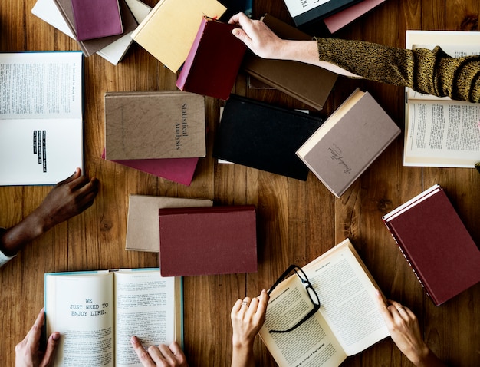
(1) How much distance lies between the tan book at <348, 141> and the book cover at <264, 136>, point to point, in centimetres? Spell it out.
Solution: eighteen centimetres
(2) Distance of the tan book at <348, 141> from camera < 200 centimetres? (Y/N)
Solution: Y
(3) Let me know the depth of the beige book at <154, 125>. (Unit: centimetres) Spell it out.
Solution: one hundred forty-two centimetres
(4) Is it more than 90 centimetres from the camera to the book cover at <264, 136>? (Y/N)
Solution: Y
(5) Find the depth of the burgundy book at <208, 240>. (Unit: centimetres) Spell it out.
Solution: one hundred forty-five centimetres
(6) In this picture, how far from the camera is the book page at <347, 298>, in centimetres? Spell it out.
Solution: one hundred forty-nine centimetres
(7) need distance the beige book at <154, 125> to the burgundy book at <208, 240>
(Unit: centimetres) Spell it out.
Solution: twenty-seven centimetres
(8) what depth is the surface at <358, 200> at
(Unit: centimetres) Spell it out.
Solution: one hundred fifty-two centimetres
